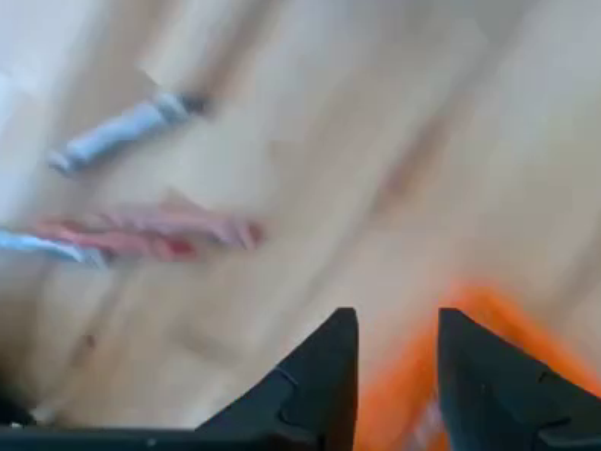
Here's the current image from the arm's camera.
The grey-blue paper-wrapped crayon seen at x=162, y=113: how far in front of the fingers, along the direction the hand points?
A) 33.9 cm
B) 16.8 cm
B) 16.8 cm
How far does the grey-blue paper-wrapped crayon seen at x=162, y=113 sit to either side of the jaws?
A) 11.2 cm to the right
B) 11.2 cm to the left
B) 11.2 cm to the left
